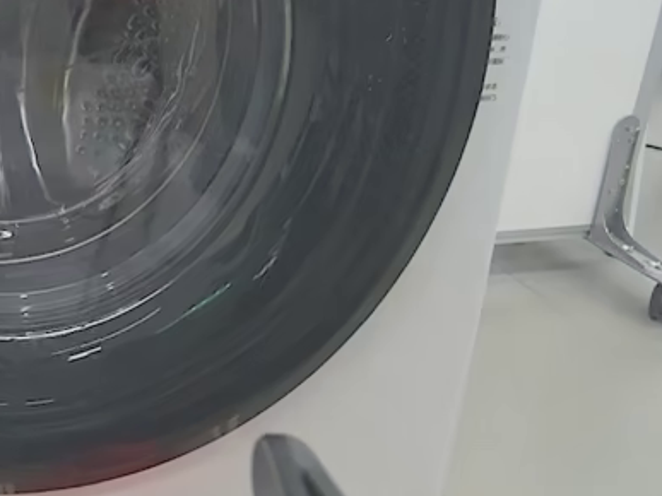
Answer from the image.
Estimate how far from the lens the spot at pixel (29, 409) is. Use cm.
roughly 43.2 cm
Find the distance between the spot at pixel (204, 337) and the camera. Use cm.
roughly 45.9 cm
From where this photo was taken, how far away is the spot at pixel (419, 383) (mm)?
roughly 581 mm
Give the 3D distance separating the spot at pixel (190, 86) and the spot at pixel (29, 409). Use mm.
roughly 200 mm
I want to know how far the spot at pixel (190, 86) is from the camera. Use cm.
roughly 47.0 cm
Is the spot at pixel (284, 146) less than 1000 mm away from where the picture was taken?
yes
